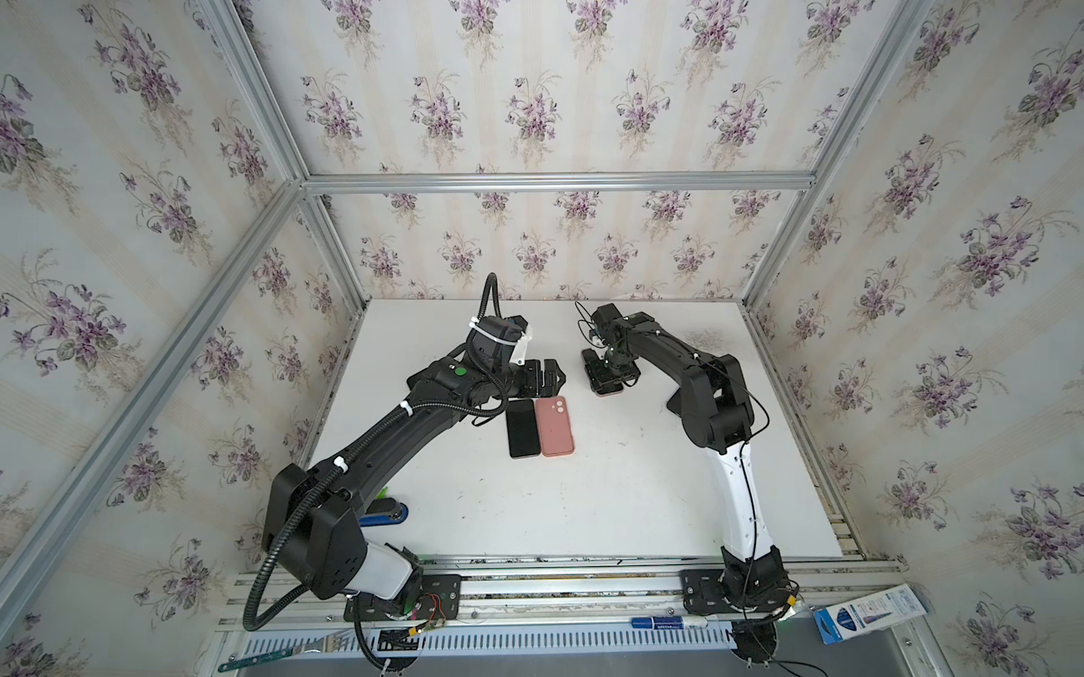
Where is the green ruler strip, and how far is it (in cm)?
(274, 654), 68.3 cm
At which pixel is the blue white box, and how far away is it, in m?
(841, 620), 0.714 m
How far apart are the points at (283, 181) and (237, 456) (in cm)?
59.0
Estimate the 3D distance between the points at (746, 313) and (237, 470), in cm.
133.4
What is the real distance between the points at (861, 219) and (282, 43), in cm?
125.0
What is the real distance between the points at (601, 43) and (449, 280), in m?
0.700
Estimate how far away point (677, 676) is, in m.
0.681
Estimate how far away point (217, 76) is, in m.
0.729
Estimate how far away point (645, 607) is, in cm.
73.8
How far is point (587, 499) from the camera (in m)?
0.867
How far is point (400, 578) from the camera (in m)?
0.615
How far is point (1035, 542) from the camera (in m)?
0.577
